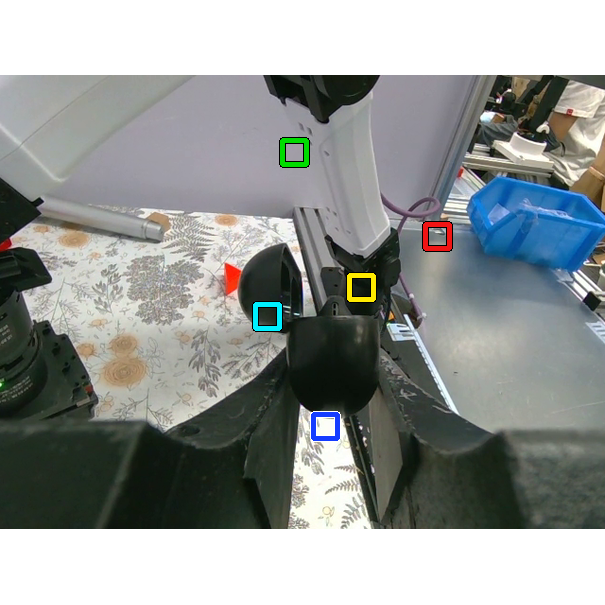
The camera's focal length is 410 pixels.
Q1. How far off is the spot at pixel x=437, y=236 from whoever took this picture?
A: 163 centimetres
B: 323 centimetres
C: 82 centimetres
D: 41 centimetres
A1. C

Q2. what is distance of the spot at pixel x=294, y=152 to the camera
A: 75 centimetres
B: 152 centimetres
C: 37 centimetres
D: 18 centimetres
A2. A

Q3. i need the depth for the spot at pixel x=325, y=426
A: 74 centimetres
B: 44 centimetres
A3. B

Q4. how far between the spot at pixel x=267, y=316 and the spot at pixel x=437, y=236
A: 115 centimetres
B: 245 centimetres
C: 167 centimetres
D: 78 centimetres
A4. D

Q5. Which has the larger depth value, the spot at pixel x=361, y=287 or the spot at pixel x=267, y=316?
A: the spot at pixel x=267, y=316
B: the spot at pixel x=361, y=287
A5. B

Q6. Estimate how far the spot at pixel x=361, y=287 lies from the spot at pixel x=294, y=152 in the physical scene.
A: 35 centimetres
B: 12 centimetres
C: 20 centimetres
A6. A

